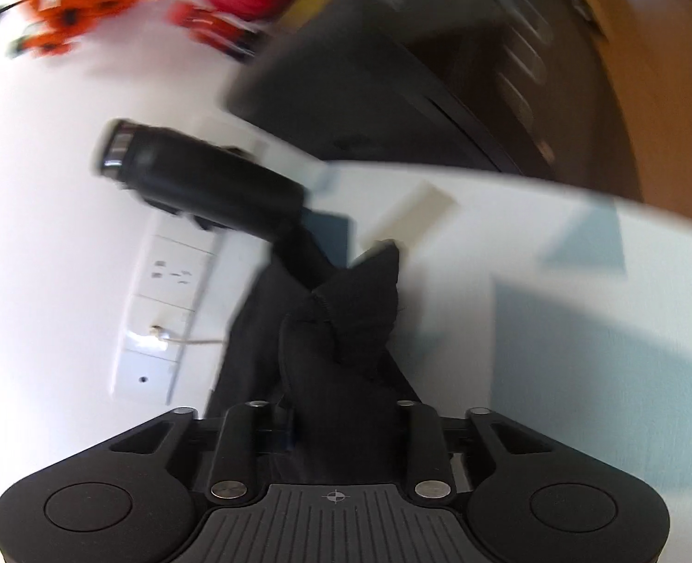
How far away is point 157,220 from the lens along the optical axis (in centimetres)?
40.4

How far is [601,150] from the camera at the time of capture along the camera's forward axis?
0.350 meters

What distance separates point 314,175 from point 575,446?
1.278ft

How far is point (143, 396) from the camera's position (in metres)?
0.452

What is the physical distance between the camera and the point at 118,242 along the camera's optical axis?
385 millimetres

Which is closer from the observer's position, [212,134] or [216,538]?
[216,538]

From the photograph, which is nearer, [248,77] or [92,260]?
[248,77]

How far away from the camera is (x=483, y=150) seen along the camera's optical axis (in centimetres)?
23.3

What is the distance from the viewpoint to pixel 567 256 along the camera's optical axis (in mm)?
155

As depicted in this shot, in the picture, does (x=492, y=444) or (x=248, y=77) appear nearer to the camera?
(x=492, y=444)

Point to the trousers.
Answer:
(348, 334)

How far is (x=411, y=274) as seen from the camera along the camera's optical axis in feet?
0.803

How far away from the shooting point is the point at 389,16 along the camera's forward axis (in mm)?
152

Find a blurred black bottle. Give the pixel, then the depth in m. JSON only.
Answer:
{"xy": [199, 186], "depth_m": 0.340}

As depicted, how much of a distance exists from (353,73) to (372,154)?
139 millimetres

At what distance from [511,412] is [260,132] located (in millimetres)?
434

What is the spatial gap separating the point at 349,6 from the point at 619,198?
19.33 inches

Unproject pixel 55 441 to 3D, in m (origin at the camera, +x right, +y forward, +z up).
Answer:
(-0.489, 0.381, -0.259)

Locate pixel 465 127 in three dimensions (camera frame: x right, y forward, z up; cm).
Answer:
(8.3, 21.5, 10.8)
